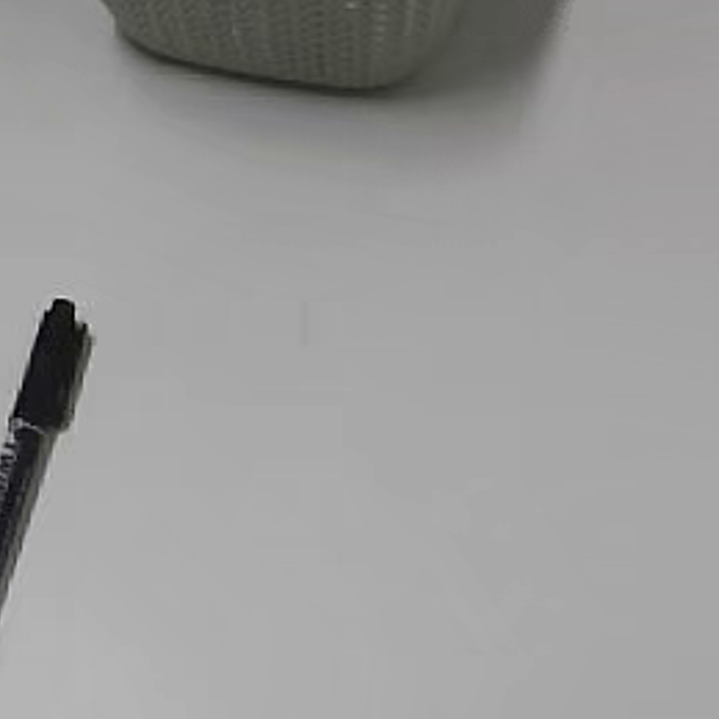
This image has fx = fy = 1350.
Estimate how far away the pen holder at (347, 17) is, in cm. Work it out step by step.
Actual size ≈ 11.7 cm
Opposite edges: (117, 17), (454, 17)
Apparent size = 454 − 117 = 337 px
Distance = focal length × actual size ÷ apparent size = 1350 × 11.7 ÷ 337 = 46.9 cm
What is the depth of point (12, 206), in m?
0.449
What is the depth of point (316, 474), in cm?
39.9
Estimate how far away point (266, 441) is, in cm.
40.4
